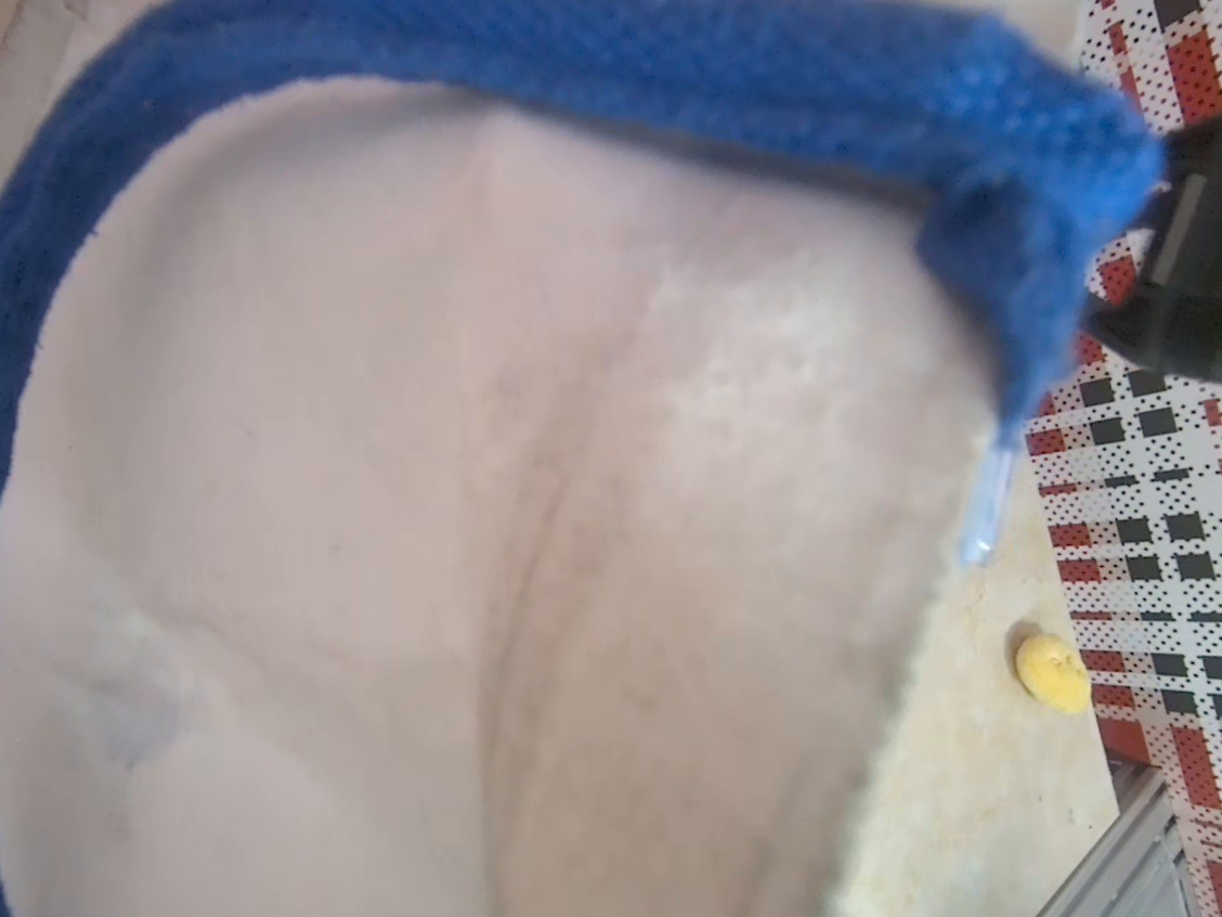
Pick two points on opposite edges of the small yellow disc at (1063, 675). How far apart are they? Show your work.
Actual size ≈ 6.5 cm
Endpoints: (1016, 652), (1090, 689)
Size in the image = √((1090 − 1016)² + (689 − 652)²) = 83 px
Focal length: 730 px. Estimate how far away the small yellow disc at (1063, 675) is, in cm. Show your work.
Distance = focal length × actual size / size in the image = 730 × 6.5 / 83 = 57.2 cm
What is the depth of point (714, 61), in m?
0.065
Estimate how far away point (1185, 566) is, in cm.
57.6
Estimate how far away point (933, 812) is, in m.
0.487
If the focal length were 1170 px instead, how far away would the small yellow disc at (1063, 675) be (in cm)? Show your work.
Distance = focal length × actual size / size in the image = 1170 × 6.5 / 83 = 91.6 cm
